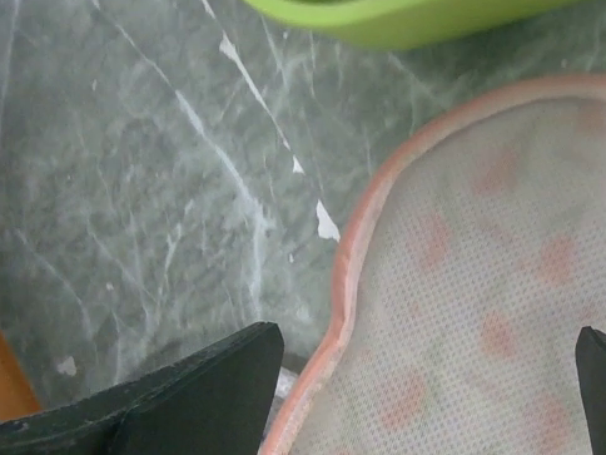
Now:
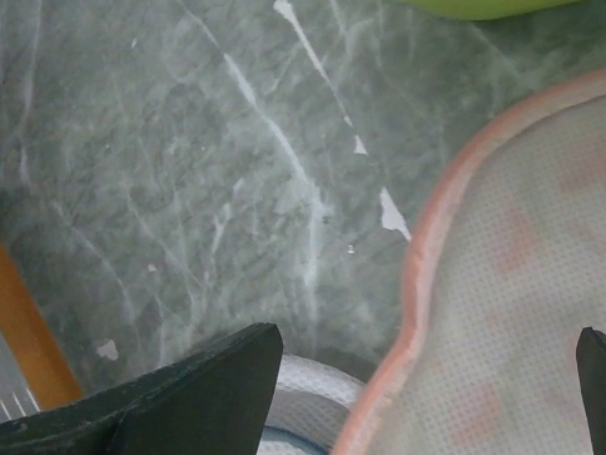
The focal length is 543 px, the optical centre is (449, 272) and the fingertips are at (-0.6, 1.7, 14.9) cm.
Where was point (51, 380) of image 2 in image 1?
[13, 399]
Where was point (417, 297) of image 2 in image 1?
[345, 292]
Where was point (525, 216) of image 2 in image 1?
[441, 217]
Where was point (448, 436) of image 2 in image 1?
[378, 419]
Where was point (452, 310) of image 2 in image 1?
[378, 303]
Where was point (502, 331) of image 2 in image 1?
[424, 320]
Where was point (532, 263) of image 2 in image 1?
[449, 258]
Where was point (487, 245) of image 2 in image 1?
[409, 244]
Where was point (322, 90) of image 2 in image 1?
[263, 119]
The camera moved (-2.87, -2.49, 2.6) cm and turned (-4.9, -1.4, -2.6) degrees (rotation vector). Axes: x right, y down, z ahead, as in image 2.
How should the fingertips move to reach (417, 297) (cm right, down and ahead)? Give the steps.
In image 1: (345, 292)
Lens distortion: small
Without the rotation = (345, 292) rotated by (4.9, 1.4, 2.6) degrees = (359, 241)
Disparity in x = 359 - 417 = -58 px
Pixels from centre = 359 - 449 = -90 px
Depth = (focal length * move right - pixels from centre * move ahead) / disparity = (543 * (-2.87) - (-90) * 2.6) / (-58) = (-1558.41 - (-234)) / (-58) = -1324.41 / (-58) = 22.8 cm
Right of the camera = (x - centre x) * depth / focal length = (417 - 449) * 22.8 / 543 = -1.3 cm
Down from the camera = (y - centre y) * depth / focal length = (297 - 272) * 22.8 / 543 = 1.0 cm
From the fingertips = (right, down, depth) - fingertips = (-1.3, 1.0, 22.8) - (-0.6, 1.7, 14.9) = (-0.7, -0.7, 7.9) cm
Between the fingers? no
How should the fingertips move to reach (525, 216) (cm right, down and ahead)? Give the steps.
In image 1: (441, 217)
Lens distortion: small
Without the rotation = (441, 217) rotated by (4.9, 1.4, 2.6) degrees = (458, 170)
Disparity in x = 458 - 525 = -67 px
Pixels from centre = 458 - 449 = 9 px
Depth = (focal length * move right - pixels from centre * move ahead) / disparity = (543 * (-2.87) - 9 * 2.6) / (-67) = (-1558.41 - 23.4) / (-67) = -1581.81 / (-67) = 23.6 cm
Right of the camera = (x - centre x) * depth / focal length = (525 - 449) * 23.6 / 543 = 3.3 cm
Down from the camera = (y - centre y) * depth / focal length = (216 - 272) * 23.6 / 543 = -2.4 cm
From the fingertips = (right, down, depth) - fingertips = (3.3, -2.4, 23.6) - (-0.6, 1.7, 14.9) = (3.9, -4.1, 8.7) cm
Between the fingers? no
